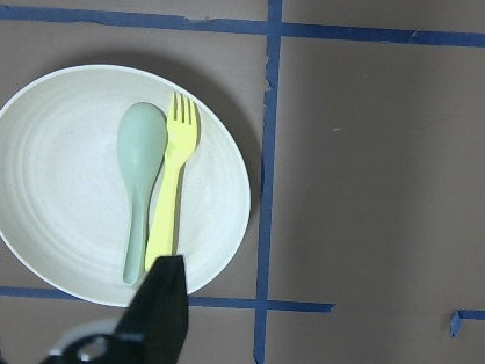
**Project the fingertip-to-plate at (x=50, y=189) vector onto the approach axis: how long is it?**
~0.25 metres

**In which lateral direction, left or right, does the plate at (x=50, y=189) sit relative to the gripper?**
left

